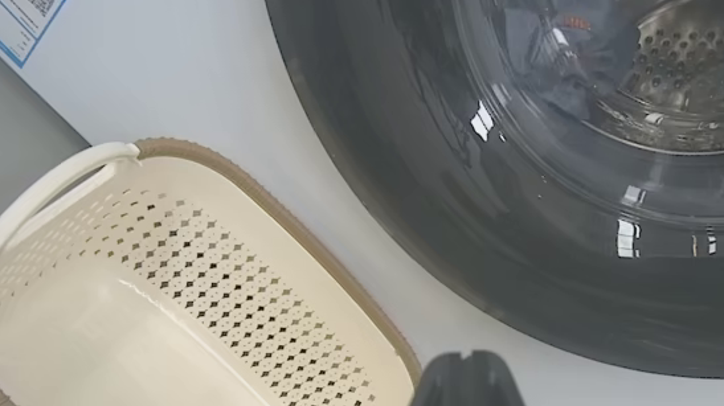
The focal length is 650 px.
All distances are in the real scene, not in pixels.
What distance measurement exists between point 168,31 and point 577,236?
29.1cm

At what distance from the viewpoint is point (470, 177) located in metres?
0.375

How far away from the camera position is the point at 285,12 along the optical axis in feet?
1.203

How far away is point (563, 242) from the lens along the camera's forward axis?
374 millimetres

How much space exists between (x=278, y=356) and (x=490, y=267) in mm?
224

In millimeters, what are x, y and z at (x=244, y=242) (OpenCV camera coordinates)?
(-84, 31, 491)

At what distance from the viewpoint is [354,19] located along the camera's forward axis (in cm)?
35.4

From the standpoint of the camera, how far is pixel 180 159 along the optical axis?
44.6 cm

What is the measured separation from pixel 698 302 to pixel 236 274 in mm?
332

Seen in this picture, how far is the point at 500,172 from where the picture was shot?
0.376 m

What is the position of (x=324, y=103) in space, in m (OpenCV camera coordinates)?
(-0.020, -0.056, 0.384)

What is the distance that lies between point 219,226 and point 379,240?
11.5 centimetres

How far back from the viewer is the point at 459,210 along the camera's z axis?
380mm

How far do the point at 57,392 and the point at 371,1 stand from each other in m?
0.329

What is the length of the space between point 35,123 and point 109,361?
0.191 m

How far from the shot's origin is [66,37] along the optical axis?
1.577 feet

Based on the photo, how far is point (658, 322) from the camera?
361mm

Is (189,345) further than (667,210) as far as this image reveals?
Yes

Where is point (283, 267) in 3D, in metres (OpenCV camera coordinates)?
(-0.056, 0.050, 0.493)

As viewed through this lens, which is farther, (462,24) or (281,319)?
(281,319)
